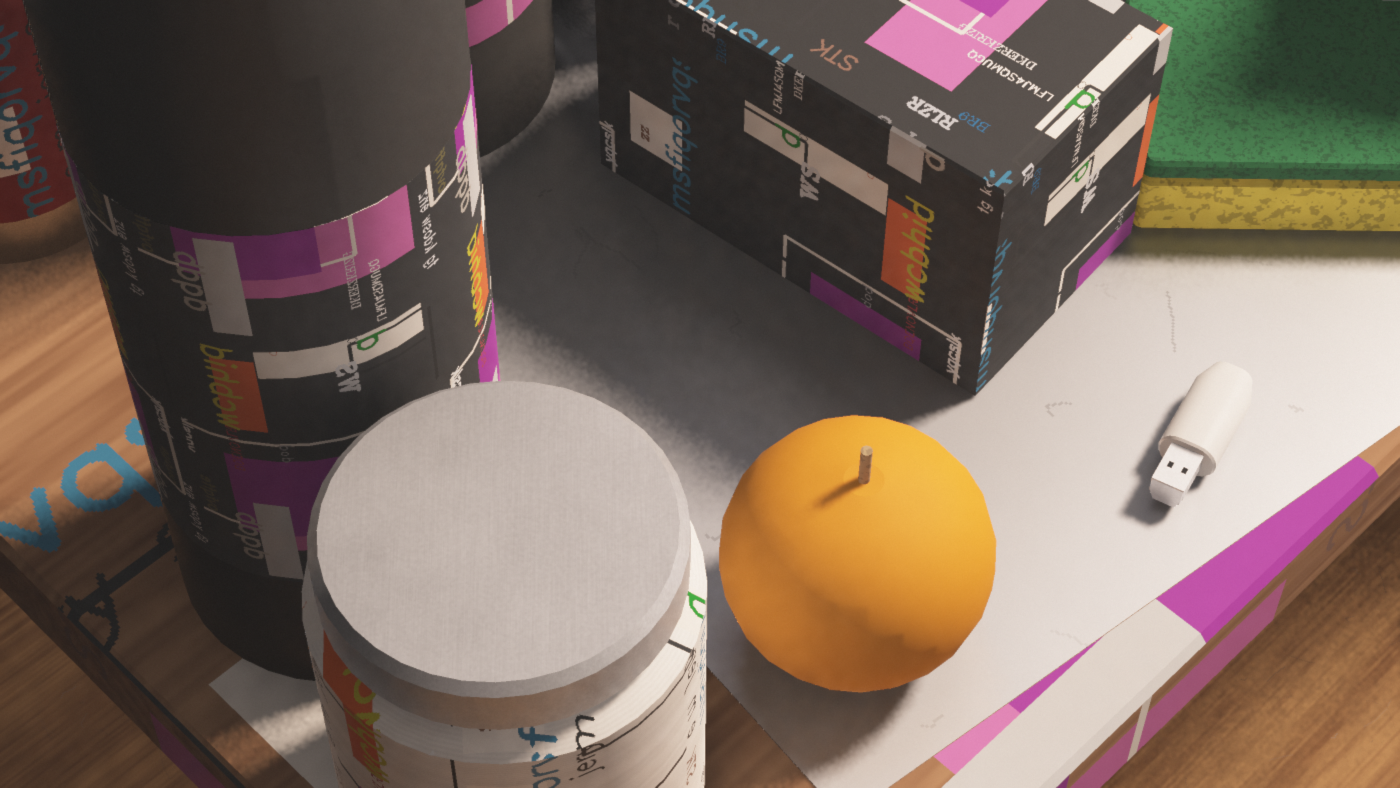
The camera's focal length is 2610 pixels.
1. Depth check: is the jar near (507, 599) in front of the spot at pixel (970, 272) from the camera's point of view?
yes
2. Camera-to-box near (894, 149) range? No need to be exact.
580 millimetres
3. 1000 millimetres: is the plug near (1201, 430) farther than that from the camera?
no
